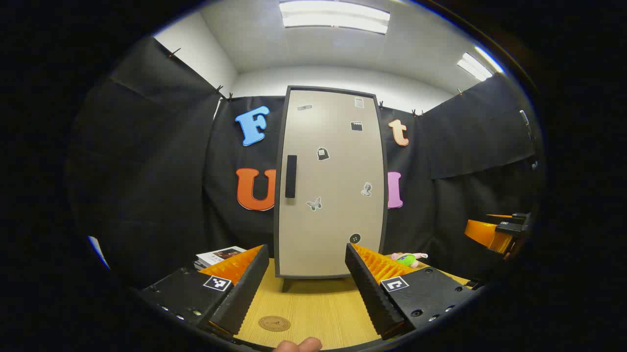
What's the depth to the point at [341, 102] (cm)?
approx. 53.9 cm

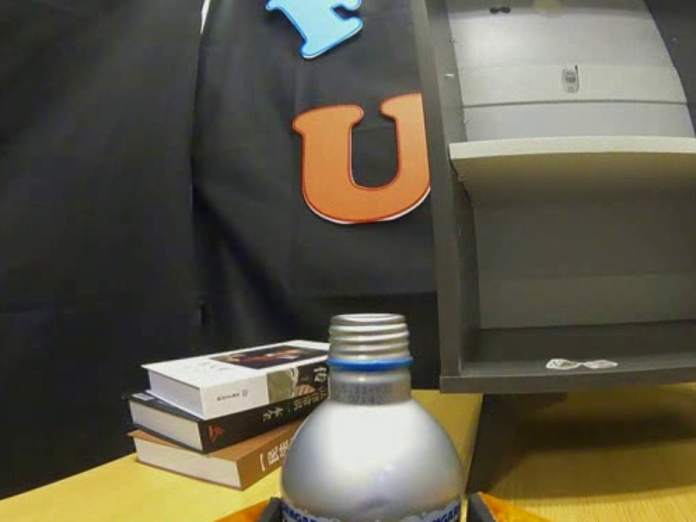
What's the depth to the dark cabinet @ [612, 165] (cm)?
approx. 32.5 cm

